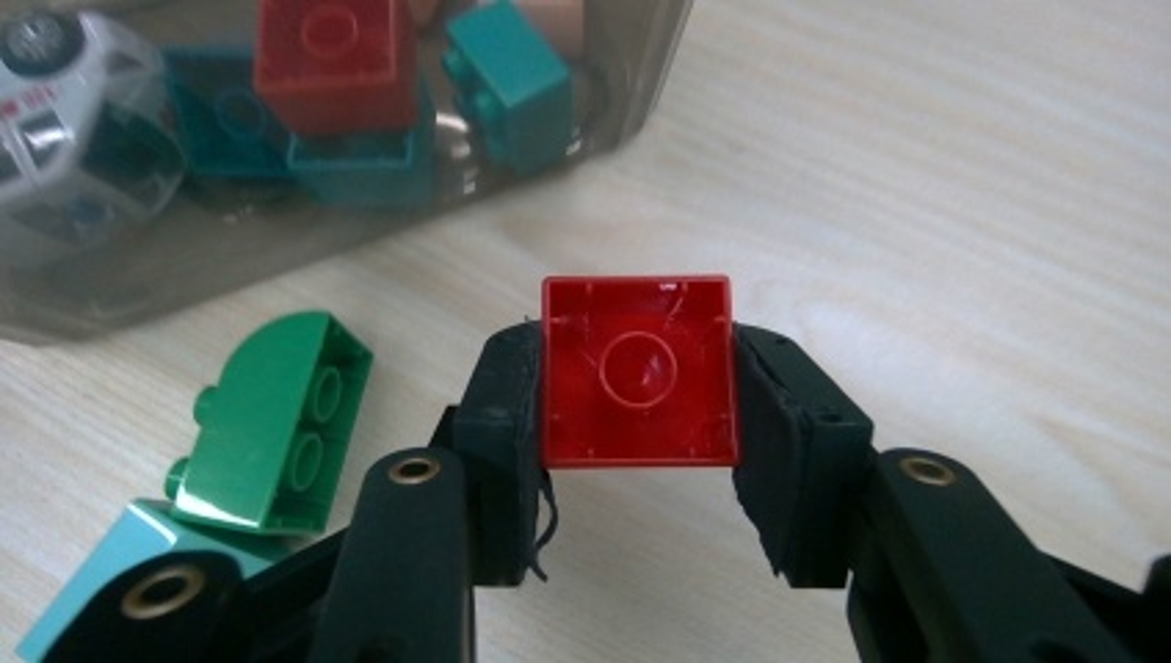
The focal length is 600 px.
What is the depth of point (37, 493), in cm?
14.8
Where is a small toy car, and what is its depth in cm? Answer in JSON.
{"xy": [62, 103], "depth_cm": 13.6}
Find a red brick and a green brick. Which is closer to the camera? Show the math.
Red brick: pixel (636, 374), depth ~ 9.8 cm
Green brick: pixel (280, 426), depth ~ 12.4 cm
Comparison: 9.8 < 12.4
Closer: red brick
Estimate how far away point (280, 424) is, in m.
0.125
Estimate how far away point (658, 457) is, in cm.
9.5
